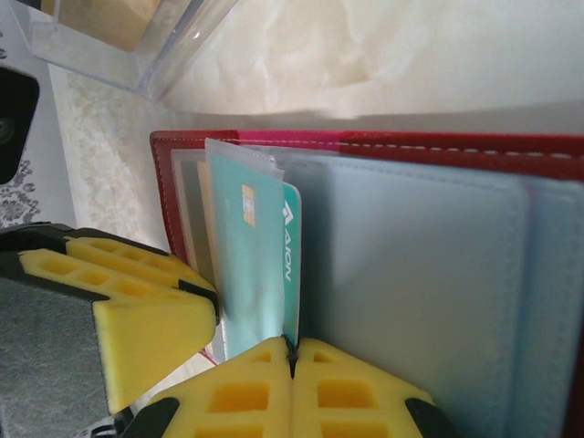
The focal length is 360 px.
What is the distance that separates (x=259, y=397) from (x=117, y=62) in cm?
15.3

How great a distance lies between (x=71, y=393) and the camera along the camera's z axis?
10.2 centimetres

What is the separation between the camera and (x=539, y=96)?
0.170ft

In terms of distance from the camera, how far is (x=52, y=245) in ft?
0.444

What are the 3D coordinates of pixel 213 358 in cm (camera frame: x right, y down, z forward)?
(-3.6, 6.2, 16.3)

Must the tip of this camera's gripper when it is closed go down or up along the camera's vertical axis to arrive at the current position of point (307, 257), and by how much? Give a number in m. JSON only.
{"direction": "up", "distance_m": 0.027}

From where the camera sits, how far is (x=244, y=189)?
97mm

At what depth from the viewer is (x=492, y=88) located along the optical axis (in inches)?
2.23

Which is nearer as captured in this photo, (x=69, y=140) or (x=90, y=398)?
(x=90, y=398)

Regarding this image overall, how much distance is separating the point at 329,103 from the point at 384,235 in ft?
0.118

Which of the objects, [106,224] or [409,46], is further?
[106,224]

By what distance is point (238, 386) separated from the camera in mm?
71

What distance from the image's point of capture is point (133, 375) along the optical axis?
0.106m

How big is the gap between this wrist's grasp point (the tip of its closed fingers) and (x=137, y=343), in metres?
0.048

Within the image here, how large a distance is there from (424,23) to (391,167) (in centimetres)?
2.6

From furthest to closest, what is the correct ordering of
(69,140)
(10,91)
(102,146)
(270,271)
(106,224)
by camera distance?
1. (69,140)
2. (106,224)
3. (102,146)
4. (10,91)
5. (270,271)

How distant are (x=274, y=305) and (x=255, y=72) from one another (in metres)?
0.066

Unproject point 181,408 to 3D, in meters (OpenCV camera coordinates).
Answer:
(-0.019, 0.032, 0.061)

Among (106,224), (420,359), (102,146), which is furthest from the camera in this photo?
(106,224)

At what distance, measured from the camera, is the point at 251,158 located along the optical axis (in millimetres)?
92

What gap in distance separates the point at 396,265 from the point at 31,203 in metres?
0.613

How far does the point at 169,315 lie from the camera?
0.112 metres

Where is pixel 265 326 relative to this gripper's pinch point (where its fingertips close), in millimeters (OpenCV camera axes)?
(-8, -6, 9)

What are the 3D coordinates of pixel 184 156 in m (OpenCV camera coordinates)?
(-0.041, -0.025, 0.136)

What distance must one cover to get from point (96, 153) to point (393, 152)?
30.0 cm

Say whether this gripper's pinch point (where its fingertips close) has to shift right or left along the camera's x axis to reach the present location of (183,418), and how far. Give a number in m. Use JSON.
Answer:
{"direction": "left", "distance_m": 0.018}

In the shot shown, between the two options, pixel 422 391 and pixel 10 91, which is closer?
pixel 422 391
